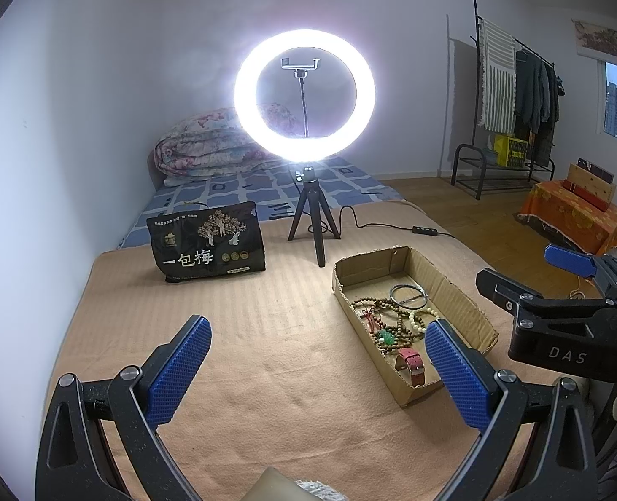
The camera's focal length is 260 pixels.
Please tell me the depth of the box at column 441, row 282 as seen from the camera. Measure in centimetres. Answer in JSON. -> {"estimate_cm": 40.5}
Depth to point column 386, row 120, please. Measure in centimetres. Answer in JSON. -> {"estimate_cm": 175.1}
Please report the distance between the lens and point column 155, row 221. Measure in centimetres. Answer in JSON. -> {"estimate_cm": 45.6}
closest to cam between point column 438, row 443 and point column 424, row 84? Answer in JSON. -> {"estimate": "point column 438, row 443"}
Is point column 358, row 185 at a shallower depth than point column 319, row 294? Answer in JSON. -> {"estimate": false}
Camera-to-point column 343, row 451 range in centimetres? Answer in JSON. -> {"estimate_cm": 23.6}
